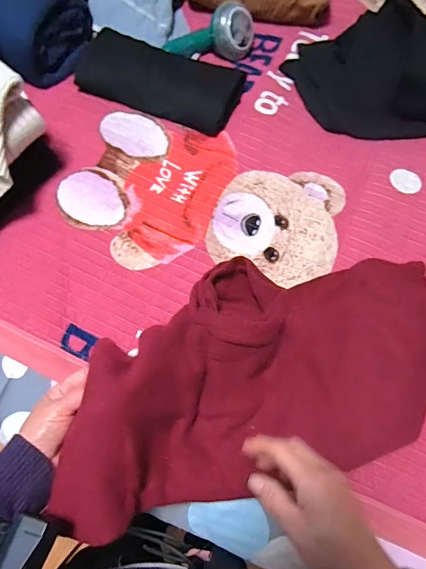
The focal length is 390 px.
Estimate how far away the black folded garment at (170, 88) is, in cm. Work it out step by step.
Endpoints: (83, 52), (237, 105)
True size ≈ 23.2 cm
Apparent size = √((237 − 83)² + (105 − 52)²) = 163 px
Distance from the camera = focal length × true size / apparent size = 390 × 23.2 / 163 = 55.5 cm
